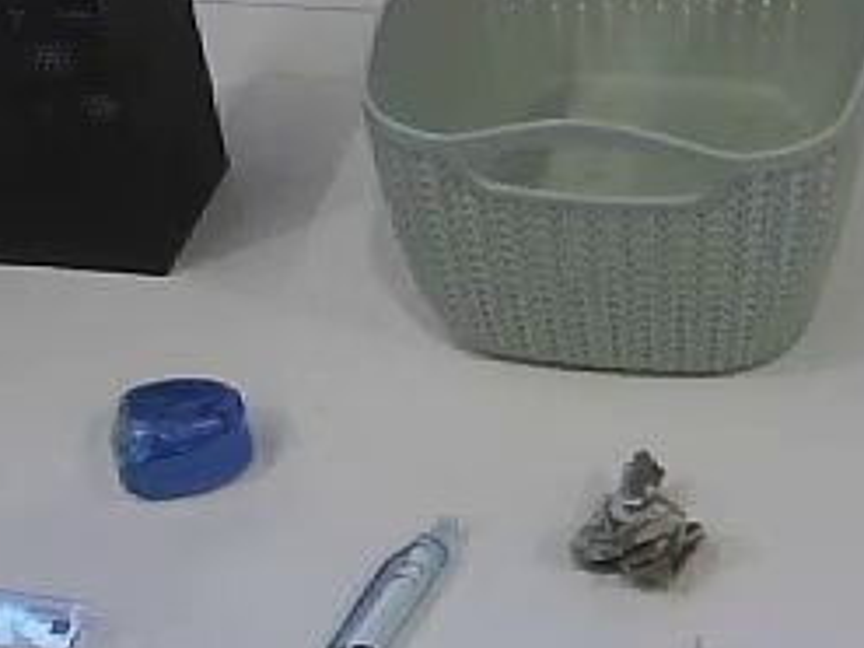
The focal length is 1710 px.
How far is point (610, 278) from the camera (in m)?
0.516
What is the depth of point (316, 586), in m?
0.490
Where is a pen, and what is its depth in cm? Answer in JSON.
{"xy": [397, 590], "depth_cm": 47.5}
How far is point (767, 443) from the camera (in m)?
0.529
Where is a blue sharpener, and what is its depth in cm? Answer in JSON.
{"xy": [180, 429], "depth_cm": 50.7}
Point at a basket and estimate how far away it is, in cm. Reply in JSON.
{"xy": [617, 96], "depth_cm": 67.5}
